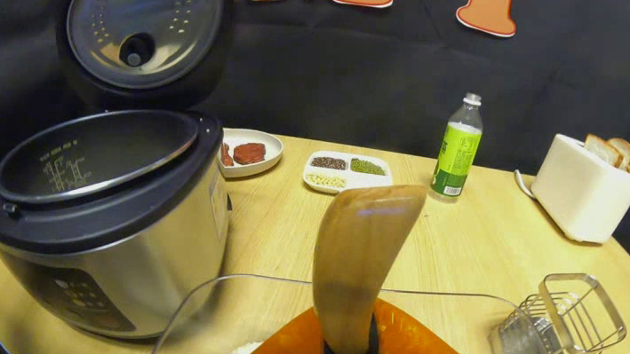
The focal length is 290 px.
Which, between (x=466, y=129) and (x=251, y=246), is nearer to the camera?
(x=251, y=246)

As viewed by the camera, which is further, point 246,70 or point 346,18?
point 246,70

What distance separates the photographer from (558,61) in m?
0.47

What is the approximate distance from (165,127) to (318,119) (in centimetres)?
48.2

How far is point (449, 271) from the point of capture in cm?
29.1

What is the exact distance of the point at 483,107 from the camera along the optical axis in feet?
1.93

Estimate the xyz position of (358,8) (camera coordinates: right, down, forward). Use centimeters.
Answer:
(8.5, -43.1, 52.9)

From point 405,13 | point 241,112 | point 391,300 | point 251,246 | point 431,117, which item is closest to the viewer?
point 391,300

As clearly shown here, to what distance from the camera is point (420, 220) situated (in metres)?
0.39

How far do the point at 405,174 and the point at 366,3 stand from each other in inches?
17.39

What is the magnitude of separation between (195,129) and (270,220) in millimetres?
192

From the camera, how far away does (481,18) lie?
1.557 feet

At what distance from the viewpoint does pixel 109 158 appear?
25.6 centimetres

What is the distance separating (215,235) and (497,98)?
27.01 inches

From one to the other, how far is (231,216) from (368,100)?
449mm

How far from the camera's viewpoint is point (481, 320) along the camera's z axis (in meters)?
0.22

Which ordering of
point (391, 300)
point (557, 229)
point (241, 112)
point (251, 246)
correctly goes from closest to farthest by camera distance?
1. point (391, 300)
2. point (251, 246)
3. point (557, 229)
4. point (241, 112)

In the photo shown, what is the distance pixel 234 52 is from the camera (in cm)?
64.1

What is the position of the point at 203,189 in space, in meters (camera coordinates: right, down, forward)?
(-0.075, 0.010, 0.181)

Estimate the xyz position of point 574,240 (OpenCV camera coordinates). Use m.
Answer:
(0.445, 0.132, 0.327)

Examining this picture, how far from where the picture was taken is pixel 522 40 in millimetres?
473

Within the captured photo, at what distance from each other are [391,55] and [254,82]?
34.3 cm

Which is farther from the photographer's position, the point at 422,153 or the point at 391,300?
the point at 422,153
